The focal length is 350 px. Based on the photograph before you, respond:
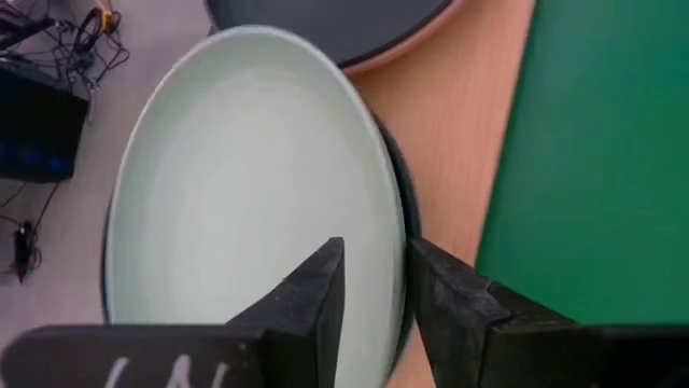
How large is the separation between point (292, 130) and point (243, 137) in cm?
3.4

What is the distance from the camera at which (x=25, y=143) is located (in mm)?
1716

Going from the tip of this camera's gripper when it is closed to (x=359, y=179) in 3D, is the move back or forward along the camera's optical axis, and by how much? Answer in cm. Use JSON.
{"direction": "forward", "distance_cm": 3.7}

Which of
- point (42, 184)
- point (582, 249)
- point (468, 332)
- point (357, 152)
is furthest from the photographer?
point (42, 184)

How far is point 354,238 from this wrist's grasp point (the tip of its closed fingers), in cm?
4.0

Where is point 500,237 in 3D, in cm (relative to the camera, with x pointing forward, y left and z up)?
(19.8, -8.7, -2.3)

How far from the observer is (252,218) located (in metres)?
0.191

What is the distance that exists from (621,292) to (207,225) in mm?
223

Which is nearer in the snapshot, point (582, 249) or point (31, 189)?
point (582, 249)

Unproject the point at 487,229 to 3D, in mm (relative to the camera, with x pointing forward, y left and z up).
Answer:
(201, -81, -18)

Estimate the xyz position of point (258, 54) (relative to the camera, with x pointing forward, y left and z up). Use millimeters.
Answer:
(166, 42, 68)

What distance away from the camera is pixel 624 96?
0.600 feet

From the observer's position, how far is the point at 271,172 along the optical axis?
18.2 cm

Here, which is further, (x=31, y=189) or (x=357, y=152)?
(x=31, y=189)

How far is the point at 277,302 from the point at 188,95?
16.2cm

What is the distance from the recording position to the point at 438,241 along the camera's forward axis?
7.00 inches

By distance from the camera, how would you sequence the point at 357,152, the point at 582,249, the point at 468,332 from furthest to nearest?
the point at 582,249 > the point at 357,152 > the point at 468,332

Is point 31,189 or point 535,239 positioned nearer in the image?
point 535,239

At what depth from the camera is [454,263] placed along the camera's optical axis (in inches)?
3.33

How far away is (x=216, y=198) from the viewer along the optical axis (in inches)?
7.95

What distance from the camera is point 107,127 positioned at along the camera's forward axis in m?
1.796

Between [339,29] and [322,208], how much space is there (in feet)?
0.414

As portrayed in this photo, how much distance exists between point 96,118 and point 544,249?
89.00 inches

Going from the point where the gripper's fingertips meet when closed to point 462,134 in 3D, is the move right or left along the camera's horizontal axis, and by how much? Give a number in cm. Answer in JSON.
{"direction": "right", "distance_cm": 5.0}

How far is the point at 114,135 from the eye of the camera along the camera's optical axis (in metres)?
1.758

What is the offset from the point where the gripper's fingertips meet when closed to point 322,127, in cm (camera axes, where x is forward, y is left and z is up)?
(4.8, 2.1, 5.1)
